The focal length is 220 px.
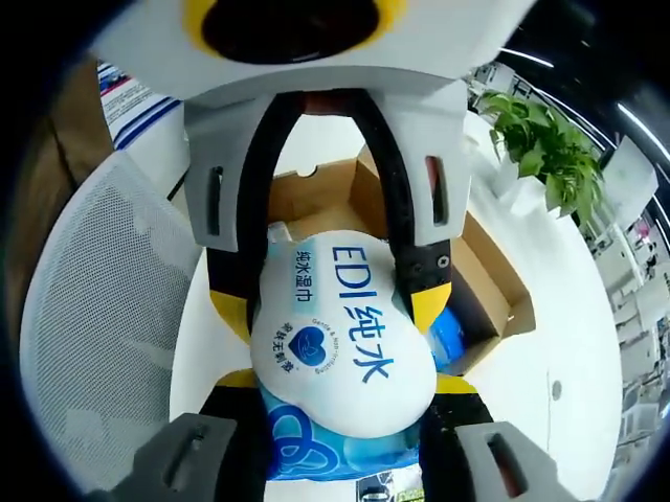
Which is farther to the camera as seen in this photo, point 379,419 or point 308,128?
point 308,128

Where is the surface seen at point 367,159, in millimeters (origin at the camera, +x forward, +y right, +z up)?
(294, 32, 161)

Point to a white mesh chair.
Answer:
(94,314)

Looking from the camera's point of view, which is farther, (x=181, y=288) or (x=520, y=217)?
(x=520, y=217)

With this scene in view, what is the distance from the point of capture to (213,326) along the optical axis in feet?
0.75

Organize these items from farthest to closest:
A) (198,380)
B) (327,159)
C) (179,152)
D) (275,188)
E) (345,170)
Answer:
(179,152) → (327,159) → (345,170) → (275,188) → (198,380)

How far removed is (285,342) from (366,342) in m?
0.03

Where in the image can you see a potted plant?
[544, 157]

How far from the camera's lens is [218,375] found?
0.20 metres

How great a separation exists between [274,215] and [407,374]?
278 mm

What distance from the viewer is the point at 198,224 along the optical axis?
7.3 cm

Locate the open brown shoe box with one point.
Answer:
(492, 298)

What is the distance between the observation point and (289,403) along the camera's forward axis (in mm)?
68

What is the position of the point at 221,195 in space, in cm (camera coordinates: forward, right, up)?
(6.6, -4.4, 2.6)

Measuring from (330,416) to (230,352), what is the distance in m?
0.20

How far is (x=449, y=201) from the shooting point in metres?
0.07

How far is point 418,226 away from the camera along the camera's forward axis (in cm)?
7.3

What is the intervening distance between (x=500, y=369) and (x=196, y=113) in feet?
1.25

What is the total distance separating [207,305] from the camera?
242mm

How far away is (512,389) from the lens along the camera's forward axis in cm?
21.9
